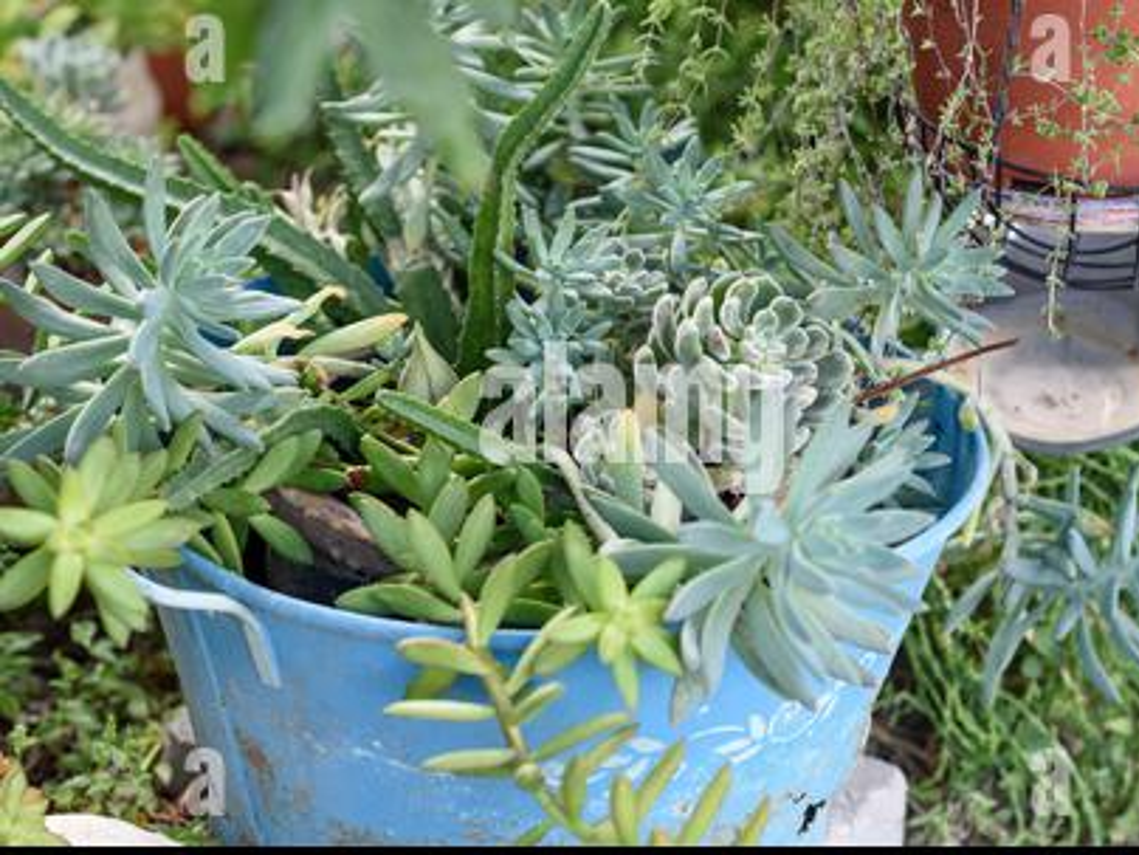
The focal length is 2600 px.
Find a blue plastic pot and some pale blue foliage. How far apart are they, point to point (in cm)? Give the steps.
Blue plastic pot: pixel (376, 754), depth ≈ 109.2 cm
Pale blue foliage: pixel (796, 560), depth ≈ 98.8 cm
Difference across the image ≈ 19.1 cm
Depth difference = 109.2 − 98.8 = 10.4 cm
Distance = √(difference across the image² + depth difference²) = √(19.1² + 10.4²) = 21.7 cm
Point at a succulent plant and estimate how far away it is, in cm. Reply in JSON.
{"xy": [559, 752], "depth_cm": 99.3}
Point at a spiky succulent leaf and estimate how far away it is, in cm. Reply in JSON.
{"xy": [1103, 585], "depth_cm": 116.6}
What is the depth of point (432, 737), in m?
1.071
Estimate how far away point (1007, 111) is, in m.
1.162
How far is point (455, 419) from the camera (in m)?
1.078
